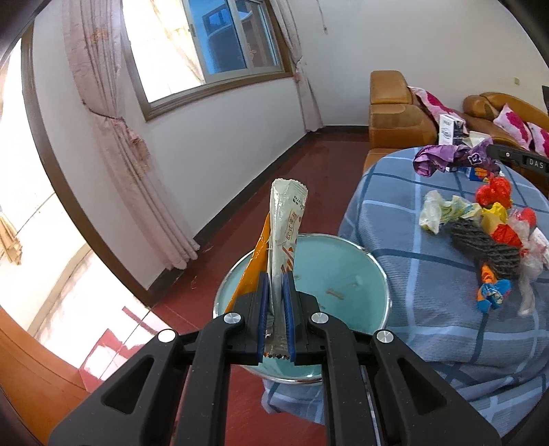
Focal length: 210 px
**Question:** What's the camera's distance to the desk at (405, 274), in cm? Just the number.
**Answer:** 21.6

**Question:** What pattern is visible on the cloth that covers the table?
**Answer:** The cloth has a checked pattern of crossing lines.

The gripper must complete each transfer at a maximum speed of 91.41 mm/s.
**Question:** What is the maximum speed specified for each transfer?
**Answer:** 91.41 mm/s

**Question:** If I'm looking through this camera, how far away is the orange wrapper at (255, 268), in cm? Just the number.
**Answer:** 11.6

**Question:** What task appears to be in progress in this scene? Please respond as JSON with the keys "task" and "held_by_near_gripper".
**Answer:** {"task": "moving wrappers between the table and the round basin", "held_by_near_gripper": "a whitish wrapper"}

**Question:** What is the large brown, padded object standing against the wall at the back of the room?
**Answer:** It is a brown sofa.

